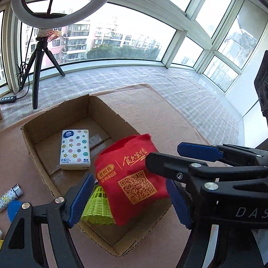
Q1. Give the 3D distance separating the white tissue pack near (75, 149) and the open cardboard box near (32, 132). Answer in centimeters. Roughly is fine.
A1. Roughly 10 centimeters.

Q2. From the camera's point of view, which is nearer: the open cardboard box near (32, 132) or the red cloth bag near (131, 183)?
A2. It looks like the red cloth bag is nearer.

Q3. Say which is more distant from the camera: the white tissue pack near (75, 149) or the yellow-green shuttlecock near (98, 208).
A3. Farther: the white tissue pack

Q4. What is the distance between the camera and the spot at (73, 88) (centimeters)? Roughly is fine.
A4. 35 centimeters.

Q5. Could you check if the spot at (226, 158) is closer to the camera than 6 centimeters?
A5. No.

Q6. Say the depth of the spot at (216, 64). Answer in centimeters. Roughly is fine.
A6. It's 106 centimeters away.

